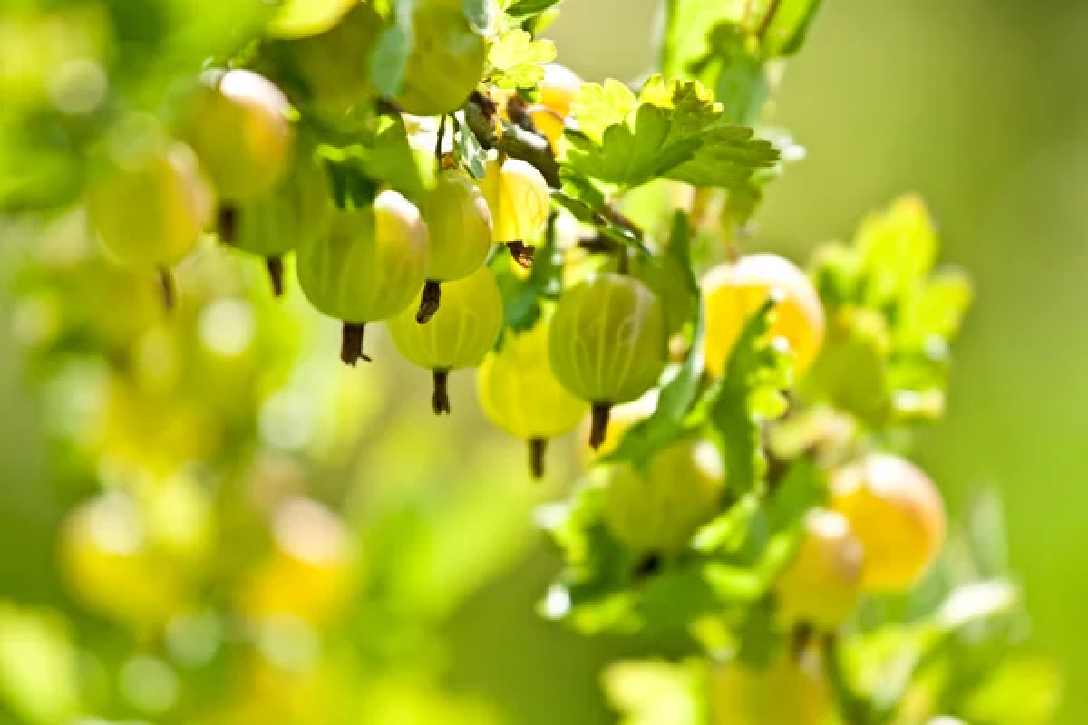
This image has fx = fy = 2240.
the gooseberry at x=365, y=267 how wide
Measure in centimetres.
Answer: 1.4 cm
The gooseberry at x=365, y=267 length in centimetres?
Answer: 2.1 cm
